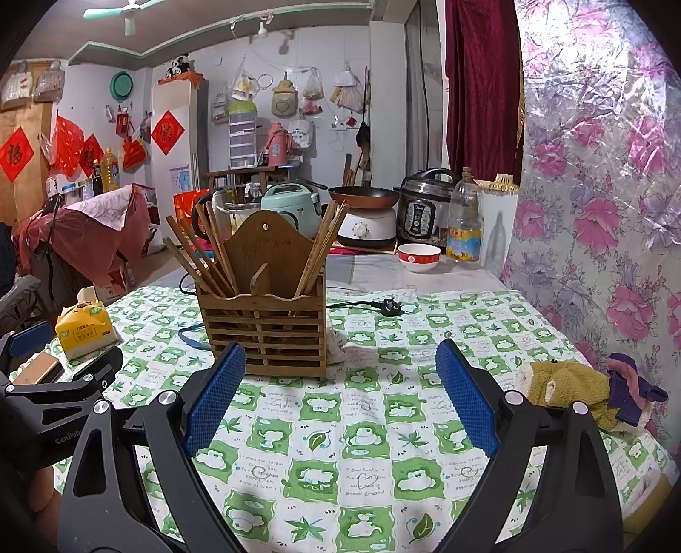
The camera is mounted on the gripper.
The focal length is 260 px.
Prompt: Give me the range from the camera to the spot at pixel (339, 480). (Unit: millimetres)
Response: About 172mm.

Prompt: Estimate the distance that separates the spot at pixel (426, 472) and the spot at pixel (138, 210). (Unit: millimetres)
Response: Straight line: 2149mm.

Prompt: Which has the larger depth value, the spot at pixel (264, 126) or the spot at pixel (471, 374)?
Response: The spot at pixel (264, 126) sits farther back.

